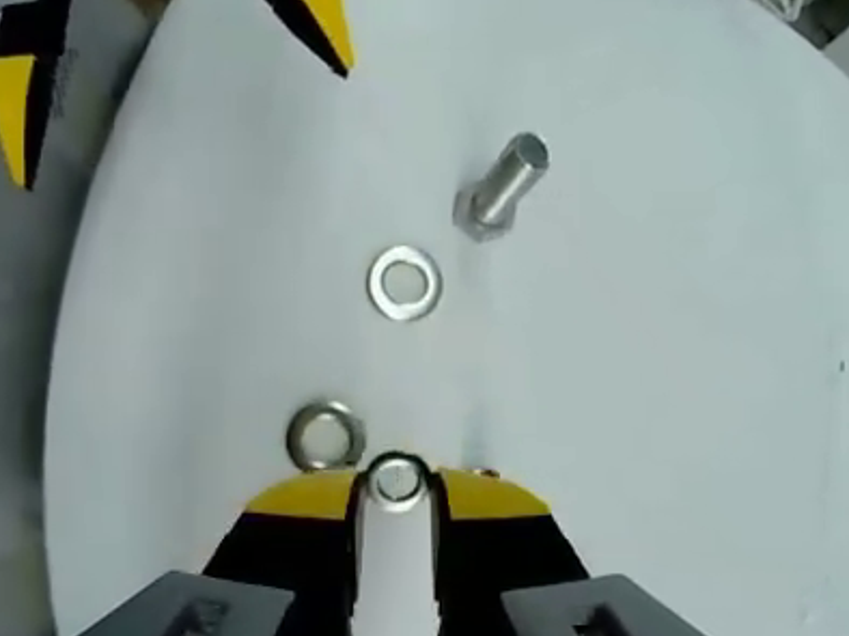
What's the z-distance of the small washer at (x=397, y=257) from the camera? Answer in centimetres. 22.0
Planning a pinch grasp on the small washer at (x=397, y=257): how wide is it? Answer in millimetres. 34
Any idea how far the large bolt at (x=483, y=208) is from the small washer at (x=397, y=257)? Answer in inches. 1.9
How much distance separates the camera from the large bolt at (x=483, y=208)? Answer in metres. 0.207
